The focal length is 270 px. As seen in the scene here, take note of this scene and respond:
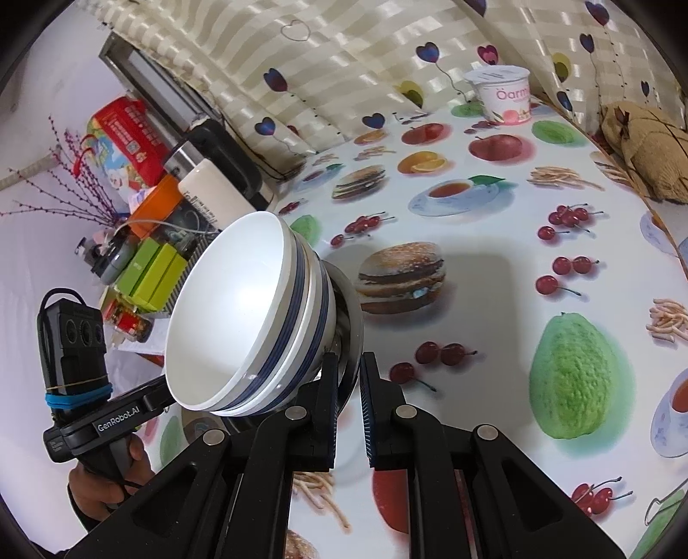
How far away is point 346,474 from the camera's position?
17.0 cm

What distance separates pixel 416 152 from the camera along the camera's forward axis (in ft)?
1.218

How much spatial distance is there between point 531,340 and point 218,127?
1.592 ft

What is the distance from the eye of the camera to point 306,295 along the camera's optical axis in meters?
0.115

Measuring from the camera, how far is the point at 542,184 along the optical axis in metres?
0.215

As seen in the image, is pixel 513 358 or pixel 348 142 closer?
pixel 513 358

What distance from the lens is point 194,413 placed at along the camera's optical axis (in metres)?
0.256

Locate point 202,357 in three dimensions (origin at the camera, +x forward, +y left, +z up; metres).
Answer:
(0.153, 0.093, -0.043)

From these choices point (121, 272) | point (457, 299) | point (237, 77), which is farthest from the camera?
point (121, 272)

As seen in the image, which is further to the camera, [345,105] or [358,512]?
[345,105]

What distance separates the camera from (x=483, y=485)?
0.046 meters

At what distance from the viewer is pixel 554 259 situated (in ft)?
0.565

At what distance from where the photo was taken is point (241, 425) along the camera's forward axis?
134 millimetres

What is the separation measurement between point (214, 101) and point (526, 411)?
0.694m

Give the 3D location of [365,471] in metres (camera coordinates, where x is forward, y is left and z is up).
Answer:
(0.166, -0.016, -0.135)

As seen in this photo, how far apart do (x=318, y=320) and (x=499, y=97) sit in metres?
0.419

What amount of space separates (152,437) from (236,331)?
1.253 feet
